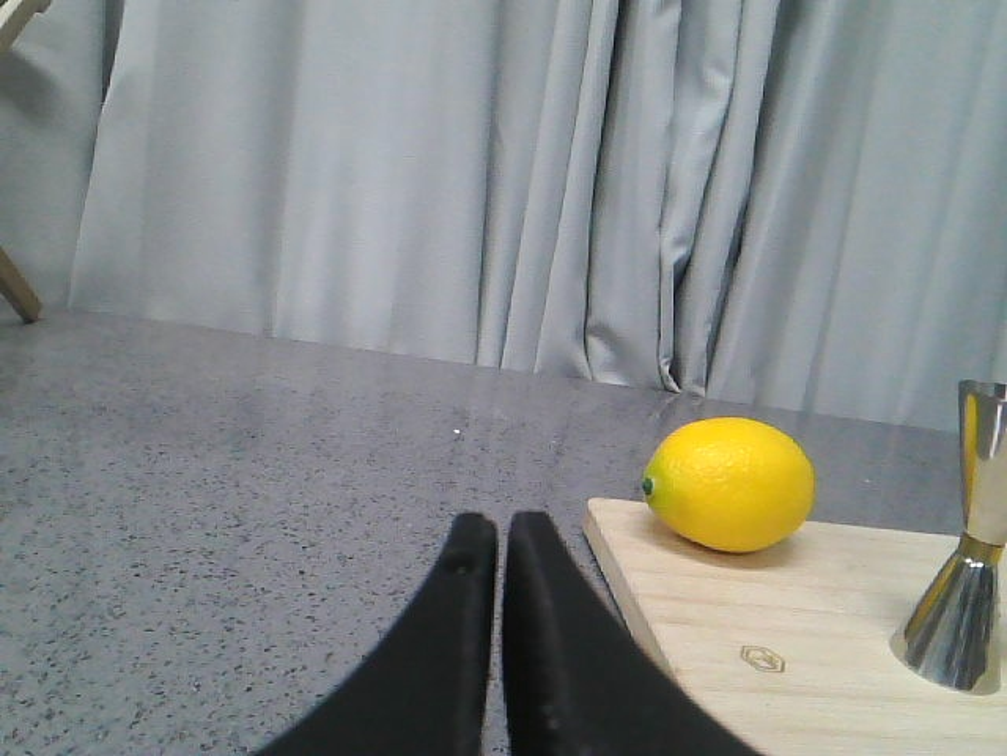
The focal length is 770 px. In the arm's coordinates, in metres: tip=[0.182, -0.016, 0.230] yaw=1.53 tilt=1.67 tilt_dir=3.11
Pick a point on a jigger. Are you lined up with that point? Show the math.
Jigger: at (949, 638)
Going straight down, the gripper lands: below the picture
Error right in the picture ≈ 0.198 m
Error up in the picture ≈ 0.161 m
Picture right, in the arm's axes = (cos(yaw), sin(yaw)) = (cos(1.53), sin(1.53)) = (0.041, 0.999)
Picture up, in the arm's axes = (-sin(yaw), cos(yaw)) = (-0.999, 0.041)
Move = error right × picture right + error up × picture up = 0.198 × (0.041, 0.999) + 0.161 × (-0.999, 0.041) = (-0.153, 0.204) m
Goal = tip + move = (0.182, -0.016) + (-0.153, 0.204) = (0.029, 0.188) m
Distance to move = √((-0.153)² + 0.204²) = 0.255 m
Lined up (within 0.02 m)? 0.255 ≥ 0.02, so no
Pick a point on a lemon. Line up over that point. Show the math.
Lemon: at (729, 481)
Going straight down, the gripper lands: below the picture
Error right in the picture ≈ 0.123 m
Error up in the picture ≈ 0.227 m
Picture right, in the arm's axes = (cos(yaw), sin(yaw)) = (cos(1.53), sin(1.53)) = (0.041, 0.999)
Picture up, in the arm's axes = (-sin(yaw), cos(yaw)) = (-0.999, 0.041)
Move = error right × picture right + error up × picture up = 0.123 × (0.041, 0.999) + 0.227 × (-0.999, 0.041) = (-0.222, 0.132) m
Goal = tip + move = (0.182, -0.016) + (-0.222, 0.132) = (-0.040, 0.116) m
Distance to move = √((-0.222)² + 0.132²) = 0.258 m
Lined up already (within 0.02 m)? 0.258 ≥ 0.02, so no
